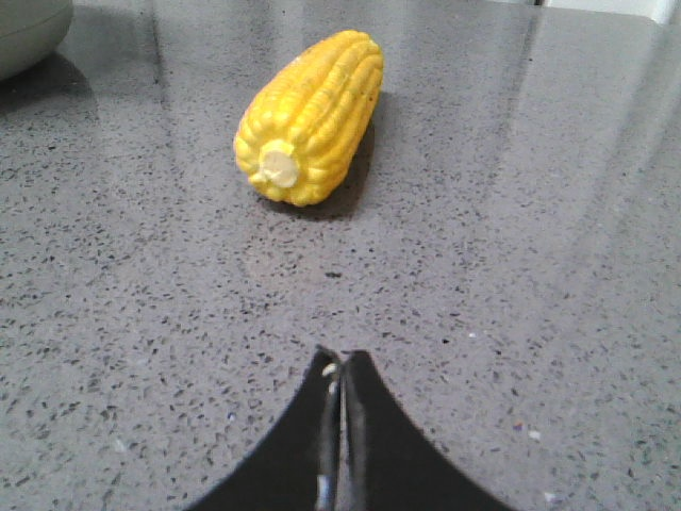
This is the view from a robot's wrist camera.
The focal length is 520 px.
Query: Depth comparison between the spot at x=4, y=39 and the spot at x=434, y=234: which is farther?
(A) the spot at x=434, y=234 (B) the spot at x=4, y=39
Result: (B) the spot at x=4, y=39
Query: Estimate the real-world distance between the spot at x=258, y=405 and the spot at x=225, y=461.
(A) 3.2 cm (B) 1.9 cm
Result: (B) 1.9 cm
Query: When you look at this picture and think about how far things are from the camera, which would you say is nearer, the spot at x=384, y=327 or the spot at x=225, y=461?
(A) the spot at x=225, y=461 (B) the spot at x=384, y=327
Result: (A) the spot at x=225, y=461
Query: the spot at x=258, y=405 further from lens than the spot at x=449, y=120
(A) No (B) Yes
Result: (A) No
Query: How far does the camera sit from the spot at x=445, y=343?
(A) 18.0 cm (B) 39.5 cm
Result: (A) 18.0 cm
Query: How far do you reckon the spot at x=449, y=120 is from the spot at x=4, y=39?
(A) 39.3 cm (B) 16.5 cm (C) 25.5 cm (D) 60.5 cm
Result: (C) 25.5 cm
